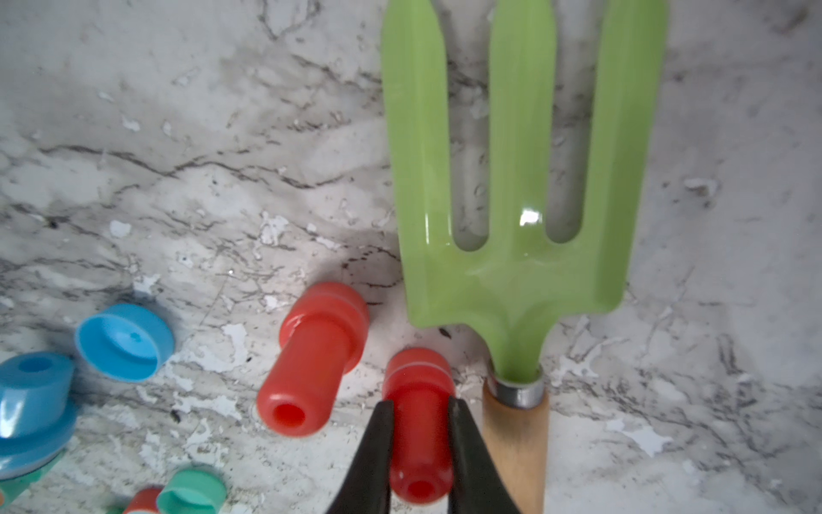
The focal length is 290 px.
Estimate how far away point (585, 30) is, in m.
0.072
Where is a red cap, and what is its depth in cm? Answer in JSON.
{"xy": [323, 330], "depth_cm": 8.1}
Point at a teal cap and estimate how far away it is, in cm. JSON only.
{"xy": [195, 493], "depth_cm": 12.8}
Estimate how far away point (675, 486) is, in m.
0.140
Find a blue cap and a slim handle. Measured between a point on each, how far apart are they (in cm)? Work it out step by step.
Blue cap: at (124, 339), depth ≈ 10.4 cm
Slim handle: at (515, 429), depth ≈ 9.4 cm
Gap in the image plane ≈ 14.1 cm
Depth gap = 10.4 − 9.4 = 1.0 cm
Distance = √(gap in the image plane² + depth gap²) = √(14.1² + 1.0²) = 14.1 cm
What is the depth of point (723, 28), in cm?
7.2
